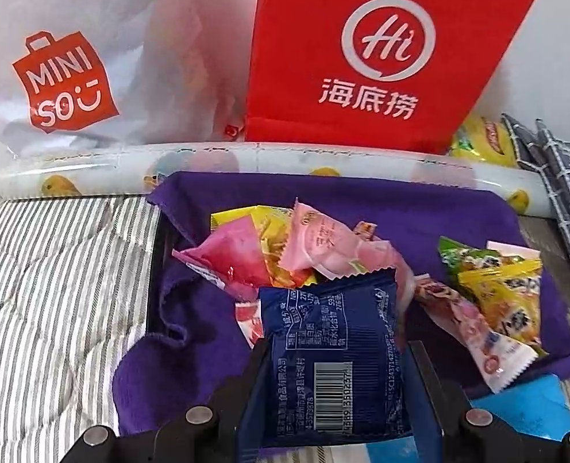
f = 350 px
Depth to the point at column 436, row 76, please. approximately 0.294m
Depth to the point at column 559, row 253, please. approximately 0.353m
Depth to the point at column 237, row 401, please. approximately 0.079m
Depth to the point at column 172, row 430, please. approximately 0.067m
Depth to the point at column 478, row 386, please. approximately 0.192m
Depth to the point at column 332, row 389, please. approximately 0.099m
